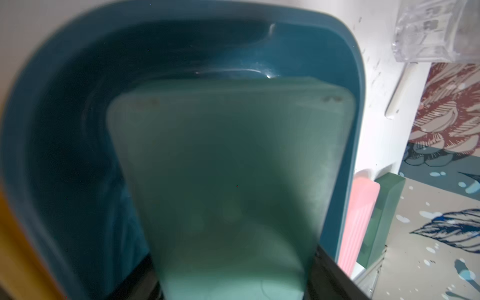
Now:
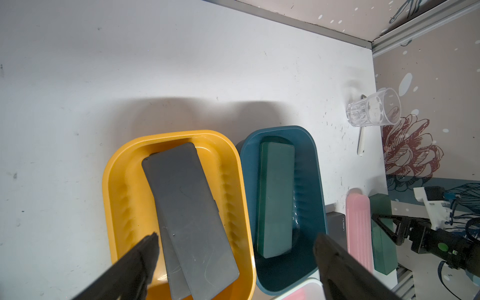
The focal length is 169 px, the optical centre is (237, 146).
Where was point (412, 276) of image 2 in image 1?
[385, 253]
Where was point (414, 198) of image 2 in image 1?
[427, 176]
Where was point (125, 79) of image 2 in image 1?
out of view
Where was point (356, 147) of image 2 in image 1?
[386, 104]
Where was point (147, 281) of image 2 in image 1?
on the gripper
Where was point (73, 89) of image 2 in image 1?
out of view
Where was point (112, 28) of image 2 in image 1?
out of view
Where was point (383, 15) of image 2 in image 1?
out of view
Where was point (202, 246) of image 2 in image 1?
out of view
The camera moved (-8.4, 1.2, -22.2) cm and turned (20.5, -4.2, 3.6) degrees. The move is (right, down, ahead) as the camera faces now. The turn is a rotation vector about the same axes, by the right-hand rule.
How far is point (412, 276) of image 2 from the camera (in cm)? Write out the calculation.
Match in image 1: (385, 253)
Lens distortion: small, but non-square pixels can throw off triangulation
Depth by eye ≈ 57.1 cm
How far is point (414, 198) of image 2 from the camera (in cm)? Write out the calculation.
Match in image 1: (427, 176)
Lens distortion: small
Without the rotation = (427, 176) rotated by (-20.5, 4.2, -3.6) degrees = (492, 236)
Parallax in x = 492 - 414 = 78 px
Pixels from centre = 492 - 237 = 255 px
Depth = (focal length * move right - pixels from centre * move ahead) / parallax = (169 * (-8.4) - 255 * (-22.2)) / 78 = (-1419.6 - (-5661)) / 78 = 4241.4 / 78 = 54.4 cm
